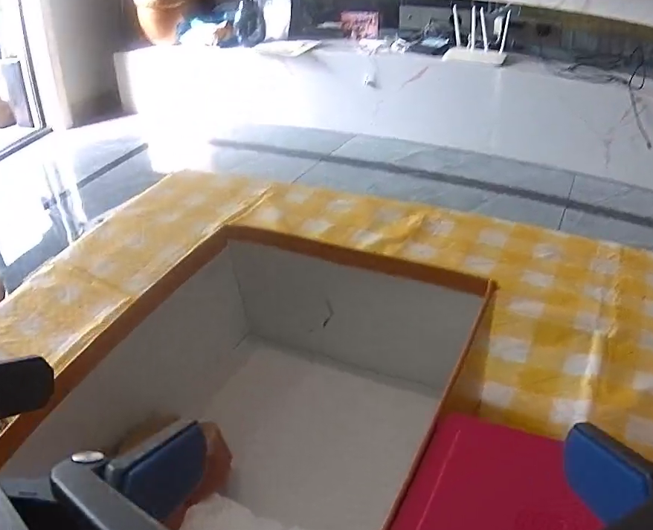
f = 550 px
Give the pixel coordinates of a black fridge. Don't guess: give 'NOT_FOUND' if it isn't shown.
NOT_FOUND
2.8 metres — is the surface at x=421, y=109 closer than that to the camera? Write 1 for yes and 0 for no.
1
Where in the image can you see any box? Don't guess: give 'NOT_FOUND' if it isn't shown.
x=366, y=258
